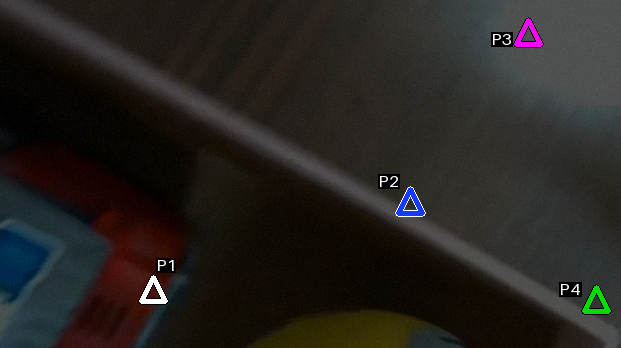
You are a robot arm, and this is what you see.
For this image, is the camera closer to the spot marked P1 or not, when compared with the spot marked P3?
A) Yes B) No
A) Yes
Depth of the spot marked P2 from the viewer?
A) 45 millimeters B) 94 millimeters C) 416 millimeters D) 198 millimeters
D) 198 millimeters
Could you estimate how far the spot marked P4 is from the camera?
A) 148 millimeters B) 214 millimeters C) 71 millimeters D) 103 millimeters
B) 214 millimeters
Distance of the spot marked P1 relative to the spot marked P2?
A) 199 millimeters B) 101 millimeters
B) 101 millimeters
